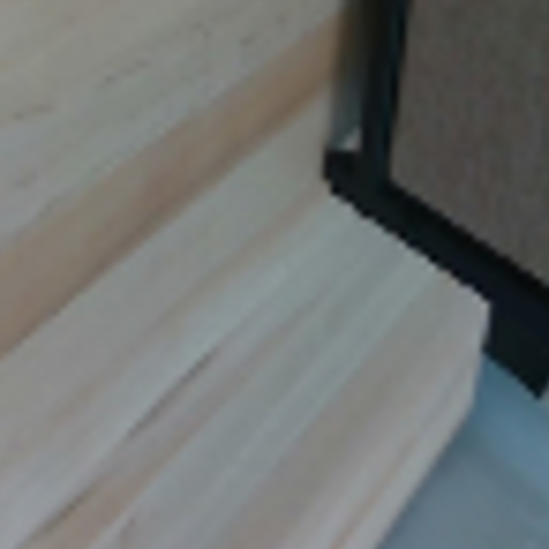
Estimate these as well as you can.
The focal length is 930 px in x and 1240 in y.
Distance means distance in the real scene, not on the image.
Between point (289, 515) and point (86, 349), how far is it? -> Roughly 0.271 metres.
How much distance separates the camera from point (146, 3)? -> Roughly 0.355 metres.
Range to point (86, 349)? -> Roughly 0.393 metres.
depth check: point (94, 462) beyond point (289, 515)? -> No.
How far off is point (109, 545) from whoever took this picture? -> Roughly 0.454 metres.
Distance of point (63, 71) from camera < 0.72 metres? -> Yes.
